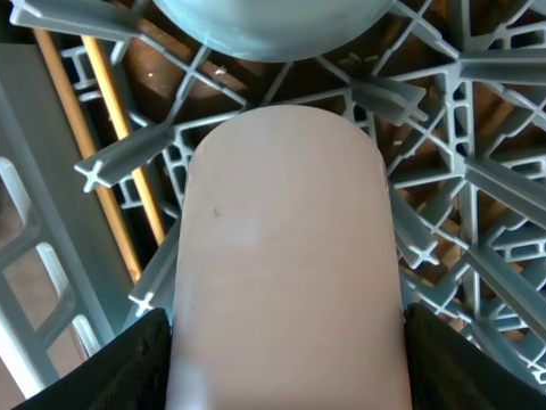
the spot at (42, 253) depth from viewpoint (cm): 17.0
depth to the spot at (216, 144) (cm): 11.2
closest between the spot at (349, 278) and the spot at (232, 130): spot at (349, 278)
